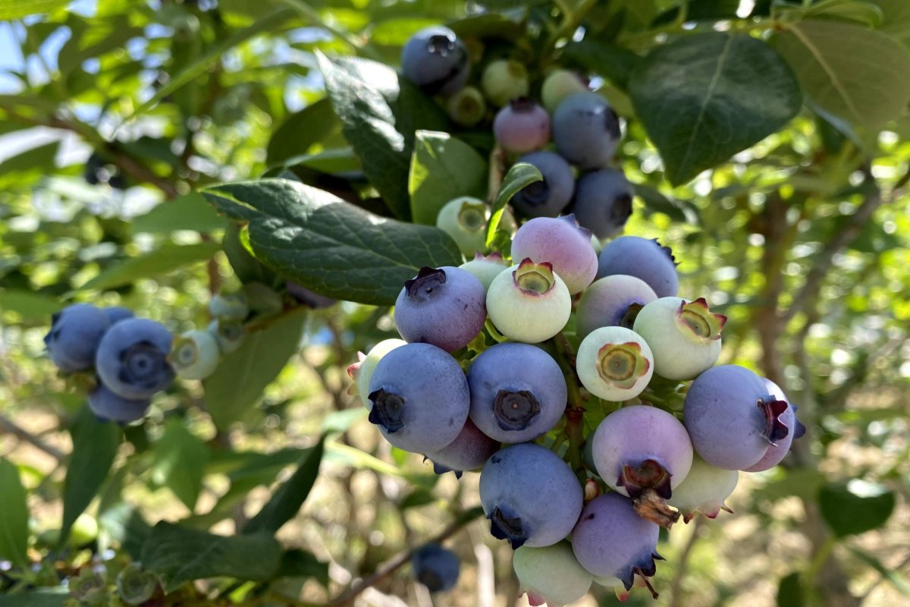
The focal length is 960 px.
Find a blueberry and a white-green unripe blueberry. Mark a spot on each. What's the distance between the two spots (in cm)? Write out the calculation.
Blueberry: at (733, 416), depth ~ 13.8 cm
White-green unripe blueberry: at (681, 336), depth ~ 14.2 cm
Gap across the image ~ 1.3 cm
Depth gap = 14.2 - 13.8 = 0.4 cm
Distance = sqrt(gap across the image**2 + depth gap**2) = sqrt(1.3**2 + 0.4**2) = 1.4 cm
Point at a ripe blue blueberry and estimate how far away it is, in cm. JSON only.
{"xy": [418, 397], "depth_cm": 13.5}
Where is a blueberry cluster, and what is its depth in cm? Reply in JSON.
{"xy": [563, 382], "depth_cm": 14.2}
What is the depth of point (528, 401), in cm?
13.7
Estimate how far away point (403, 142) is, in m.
0.205
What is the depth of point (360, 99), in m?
0.200
